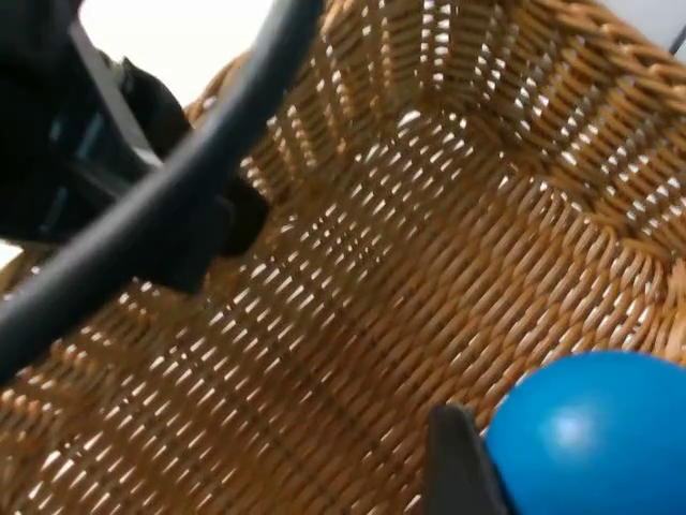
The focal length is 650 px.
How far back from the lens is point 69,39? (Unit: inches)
~4.9 inches

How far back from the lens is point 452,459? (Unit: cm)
~9.5 centimetres

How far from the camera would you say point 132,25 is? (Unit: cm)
~44.2 centimetres

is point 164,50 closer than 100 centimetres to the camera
yep

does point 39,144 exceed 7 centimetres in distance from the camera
yep

